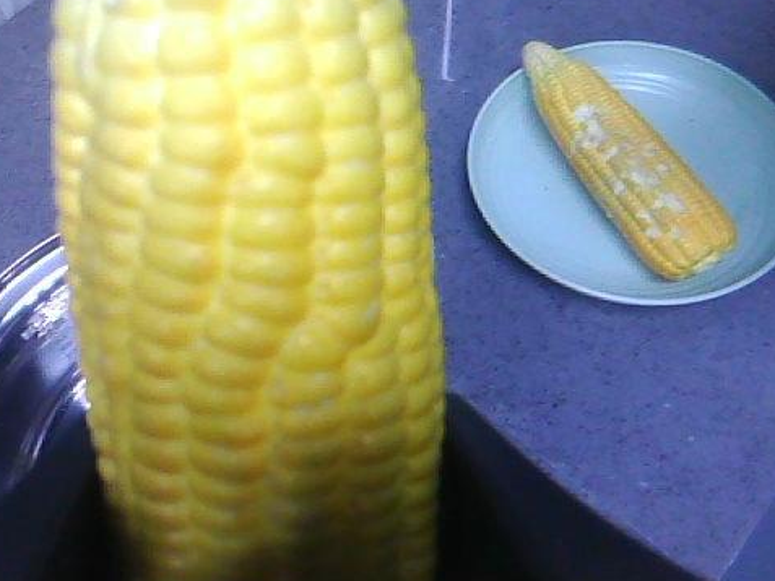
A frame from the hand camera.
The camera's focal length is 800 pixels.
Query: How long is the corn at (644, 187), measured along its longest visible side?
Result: 179 mm, roughly.
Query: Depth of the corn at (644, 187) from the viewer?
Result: 456 mm.
